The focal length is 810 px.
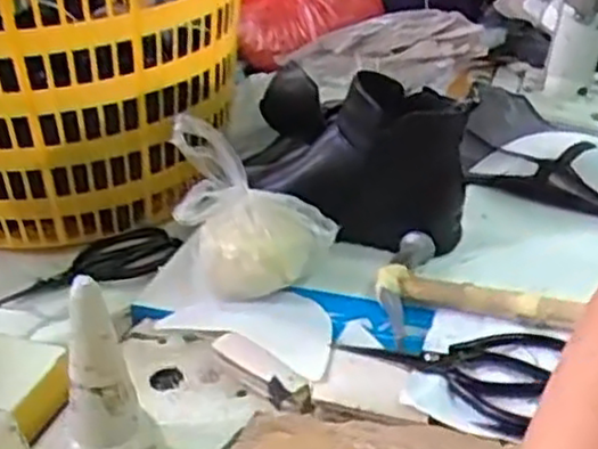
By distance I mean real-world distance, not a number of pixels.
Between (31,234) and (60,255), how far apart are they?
0.197 ft

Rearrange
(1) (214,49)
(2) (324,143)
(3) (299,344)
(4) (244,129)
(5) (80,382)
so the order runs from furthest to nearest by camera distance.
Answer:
1. (4) (244,129)
2. (1) (214,49)
3. (2) (324,143)
4. (3) (299,344)
5. (5) (80,382)

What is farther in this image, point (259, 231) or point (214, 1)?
point (214, 1)

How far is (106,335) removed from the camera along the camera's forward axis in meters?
0.485

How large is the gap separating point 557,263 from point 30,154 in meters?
0.497

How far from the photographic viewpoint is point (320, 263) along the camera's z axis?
0.704m

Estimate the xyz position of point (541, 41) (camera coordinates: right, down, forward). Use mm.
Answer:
(338, -255, 1139)

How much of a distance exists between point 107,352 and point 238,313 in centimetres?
18.9

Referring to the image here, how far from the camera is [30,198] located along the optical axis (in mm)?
786

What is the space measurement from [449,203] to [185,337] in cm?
25.8

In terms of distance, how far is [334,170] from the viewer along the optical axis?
71.0 centimetres

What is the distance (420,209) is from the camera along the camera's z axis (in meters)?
0.721

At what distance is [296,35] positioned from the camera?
1213 mm

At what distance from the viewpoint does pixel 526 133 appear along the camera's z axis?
0.860m

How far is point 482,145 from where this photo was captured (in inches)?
33.75

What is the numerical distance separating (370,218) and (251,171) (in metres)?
0.134

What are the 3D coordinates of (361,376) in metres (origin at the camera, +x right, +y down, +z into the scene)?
(0.045, 0.109, 0.586)

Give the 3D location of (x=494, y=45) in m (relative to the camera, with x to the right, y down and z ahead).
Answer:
(0.258, -0.236, 1.073)

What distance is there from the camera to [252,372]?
1.965ft

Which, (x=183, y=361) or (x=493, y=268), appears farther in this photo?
(x=493, y=268)

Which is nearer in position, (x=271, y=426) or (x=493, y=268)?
(x=271, y=426)

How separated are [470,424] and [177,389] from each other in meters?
0.219

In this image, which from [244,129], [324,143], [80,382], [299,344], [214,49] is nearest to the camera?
[80,382]
